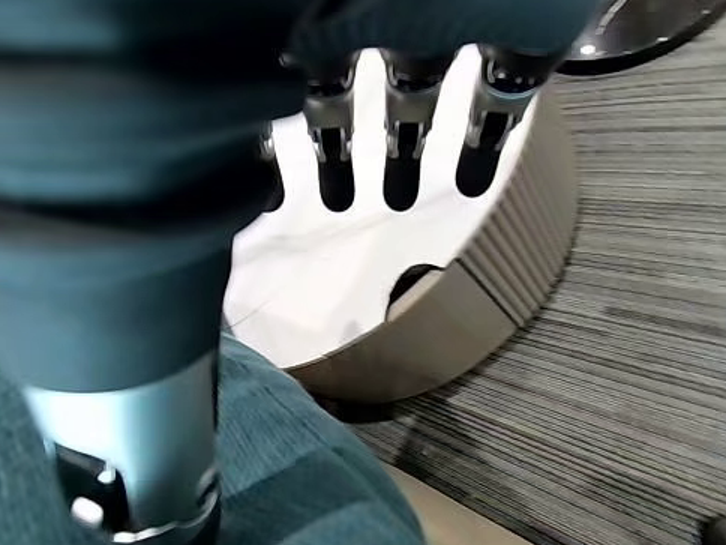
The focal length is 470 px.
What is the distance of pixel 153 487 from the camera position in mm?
67

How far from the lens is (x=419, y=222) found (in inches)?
19.56

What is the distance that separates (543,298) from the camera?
25.67 inches

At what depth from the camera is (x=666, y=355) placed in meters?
0.598

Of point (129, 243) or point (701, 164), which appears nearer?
point (129, 243)

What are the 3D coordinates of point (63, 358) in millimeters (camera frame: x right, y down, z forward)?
(-37, 10, 54)

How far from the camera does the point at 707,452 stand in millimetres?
544

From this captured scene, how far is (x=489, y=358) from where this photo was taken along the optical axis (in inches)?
26.95

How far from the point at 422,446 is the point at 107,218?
685mm

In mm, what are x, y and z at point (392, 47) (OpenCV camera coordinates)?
(5, -38, 84)

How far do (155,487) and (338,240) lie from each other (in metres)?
0.476

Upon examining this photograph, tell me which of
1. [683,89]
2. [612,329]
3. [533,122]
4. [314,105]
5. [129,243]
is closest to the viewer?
[129,243]

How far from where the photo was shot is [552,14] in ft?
0.277

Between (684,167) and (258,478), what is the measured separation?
29.51 inches

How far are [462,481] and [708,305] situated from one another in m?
0.358

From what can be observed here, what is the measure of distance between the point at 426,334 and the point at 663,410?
0.289 m

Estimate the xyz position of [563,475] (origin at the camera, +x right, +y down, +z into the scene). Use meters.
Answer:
(0.237, 0.244, 0.589)

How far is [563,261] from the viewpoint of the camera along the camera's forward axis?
2.276 ft

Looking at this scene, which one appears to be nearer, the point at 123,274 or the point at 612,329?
the point at 123,274

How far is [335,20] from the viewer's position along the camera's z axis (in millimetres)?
70

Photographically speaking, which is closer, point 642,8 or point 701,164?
point 701,164

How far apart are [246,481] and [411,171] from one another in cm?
11.5

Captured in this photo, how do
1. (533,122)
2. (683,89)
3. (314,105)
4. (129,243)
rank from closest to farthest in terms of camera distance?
(129,243) → (314,105) → (533,122) → (683,89)
